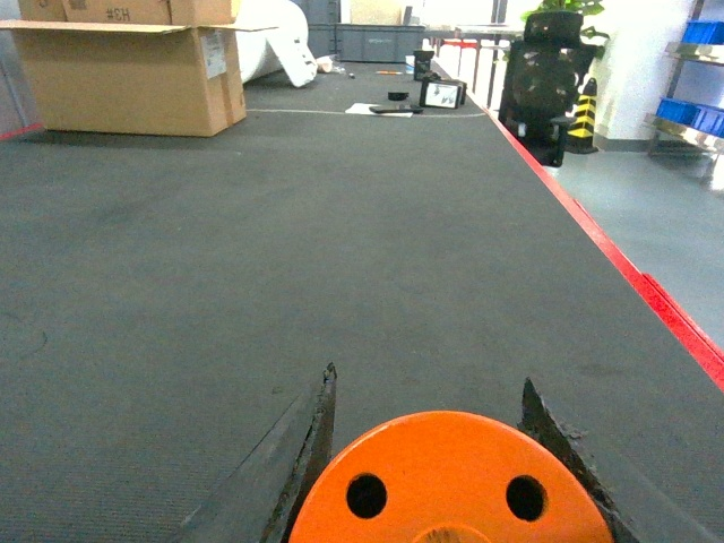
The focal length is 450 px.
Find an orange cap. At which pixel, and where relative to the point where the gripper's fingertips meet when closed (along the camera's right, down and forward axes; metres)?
(453, 481), offset (0.003, 0.006, -0.036)

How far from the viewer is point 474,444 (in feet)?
0.223

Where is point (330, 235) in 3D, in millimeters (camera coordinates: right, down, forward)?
(-59, -68, 681)

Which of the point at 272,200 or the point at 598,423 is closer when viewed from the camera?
the point at 598,423

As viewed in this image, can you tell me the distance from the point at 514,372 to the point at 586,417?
7.2 centimetres

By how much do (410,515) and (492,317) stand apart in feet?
1.522

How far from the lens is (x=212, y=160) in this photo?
0.995 meters

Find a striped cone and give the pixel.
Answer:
(587, 108)

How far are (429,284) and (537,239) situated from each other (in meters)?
0.233

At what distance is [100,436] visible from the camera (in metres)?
0.355

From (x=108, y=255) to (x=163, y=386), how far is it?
30.2cm

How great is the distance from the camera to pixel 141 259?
60.3 cm

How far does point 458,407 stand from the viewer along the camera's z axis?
1.281 feet

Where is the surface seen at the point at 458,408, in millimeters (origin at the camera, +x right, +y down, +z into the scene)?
(75, 109, 389)

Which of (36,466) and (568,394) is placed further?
(568,394)

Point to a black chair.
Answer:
(543, 85)

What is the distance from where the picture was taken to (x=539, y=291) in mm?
560

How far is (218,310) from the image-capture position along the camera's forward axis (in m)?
0.504

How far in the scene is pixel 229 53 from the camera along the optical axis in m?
1.218

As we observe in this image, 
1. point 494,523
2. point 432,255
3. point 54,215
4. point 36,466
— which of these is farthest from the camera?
point 54,215
